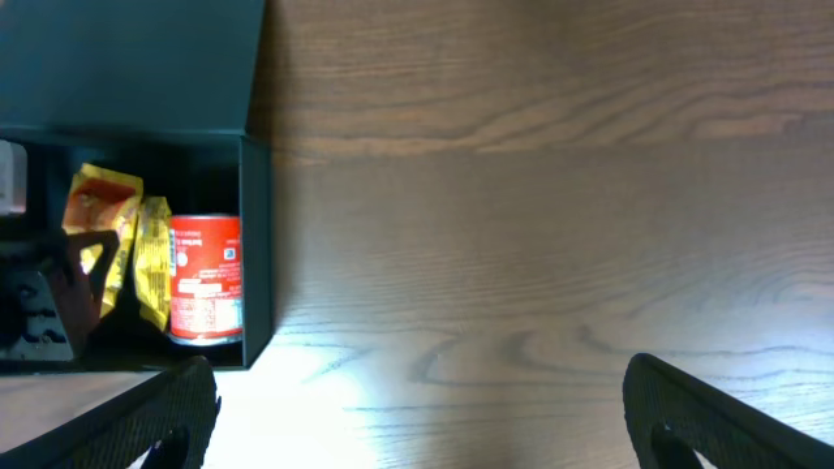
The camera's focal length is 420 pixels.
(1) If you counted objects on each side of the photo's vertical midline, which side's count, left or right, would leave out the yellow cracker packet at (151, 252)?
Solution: right
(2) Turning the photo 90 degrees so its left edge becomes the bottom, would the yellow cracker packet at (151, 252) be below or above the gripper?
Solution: below
